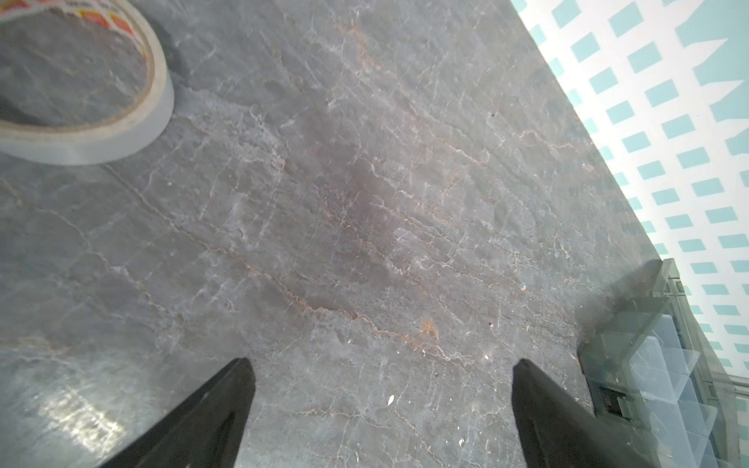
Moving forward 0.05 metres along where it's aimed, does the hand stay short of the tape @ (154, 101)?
yes
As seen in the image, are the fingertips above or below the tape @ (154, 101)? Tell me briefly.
In the image, the fingertips are below the tape @ (154, 101).
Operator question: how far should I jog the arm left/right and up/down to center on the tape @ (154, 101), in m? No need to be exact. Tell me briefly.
Move the gripper 0.12 metres left and 0.08 metres up.
